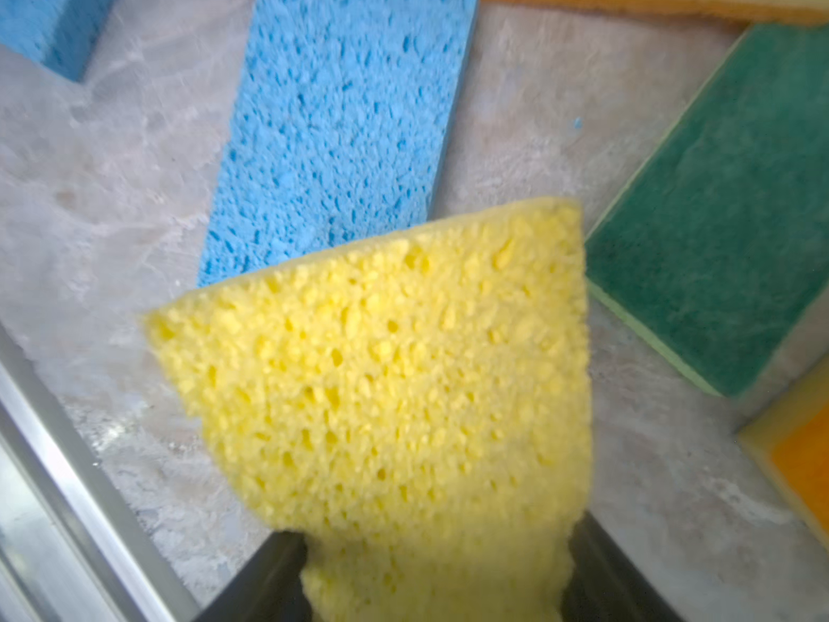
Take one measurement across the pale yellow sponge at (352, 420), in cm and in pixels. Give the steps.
Real span ≈ 7.2 cm
Edges: (203, 430), (590, 406)
Span in the image = √((590 - 203)² + (430 - 406)²) = 388 px
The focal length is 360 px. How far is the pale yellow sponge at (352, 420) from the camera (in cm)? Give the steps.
Depth = focal length · real span / span in the image = 360 · 7.2 / 388 = 6.7 cm
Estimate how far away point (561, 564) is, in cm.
7.7
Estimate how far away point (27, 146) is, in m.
0.14
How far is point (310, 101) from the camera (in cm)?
12.4
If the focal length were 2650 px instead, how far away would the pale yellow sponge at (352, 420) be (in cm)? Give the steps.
Depth = focal length · real span / span in the image = 2650 · 7.2 / 388 = 49.2 cm
